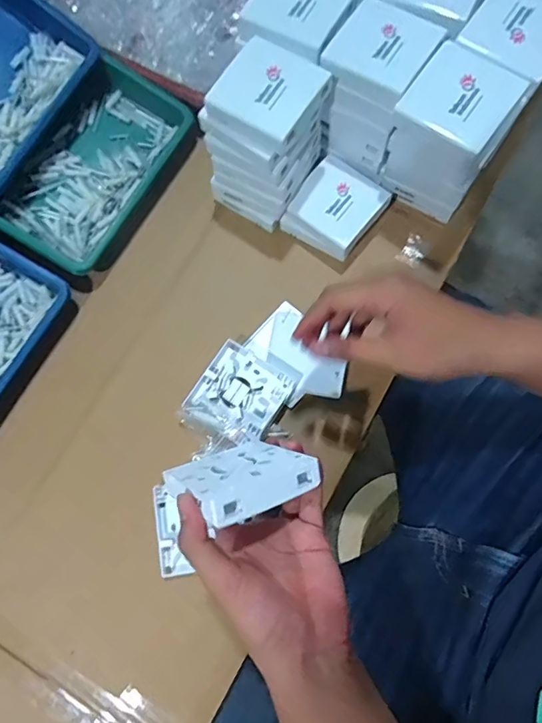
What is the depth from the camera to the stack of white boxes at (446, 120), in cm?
46.9
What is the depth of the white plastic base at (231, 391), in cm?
48.7
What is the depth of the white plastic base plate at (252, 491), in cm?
33.8
